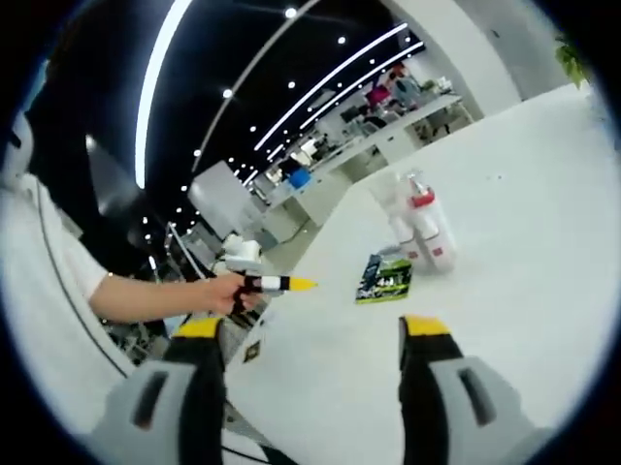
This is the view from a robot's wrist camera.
- What's the front-to-back distance from the point at <319, 375> to the point at <236, 291>, relative to the camera? Report lengths in cm.
- about 10.0 centimetres
- What's farther from the viewpoint: the point at <423, 258> or the point at <298, 125>?
- the point at <298, 125>
- closer one? the point at <466, 346> / the point at <232, 293>
- the point at <466, 346>
